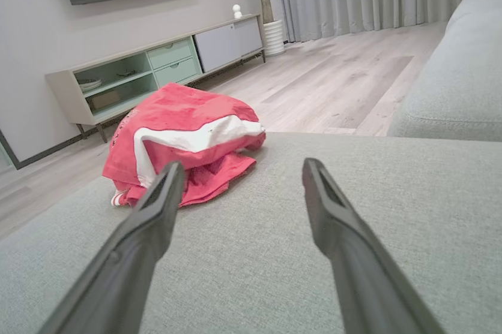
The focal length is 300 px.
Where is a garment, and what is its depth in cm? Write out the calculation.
Position in the image: (192, 125)
Edges: (113, 136), (247, 168)
Size in the image = sqrt((247 - 113)^2 + (168 - 136)^2) = 138 px
Actual size: about 18.3 cm
Depth = focal length * actual size / size in the image = 300 * 18.3 / 138 = 39.8 cm
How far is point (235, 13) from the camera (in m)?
3.05
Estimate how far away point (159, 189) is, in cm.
9.6
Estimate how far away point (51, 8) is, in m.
1.92
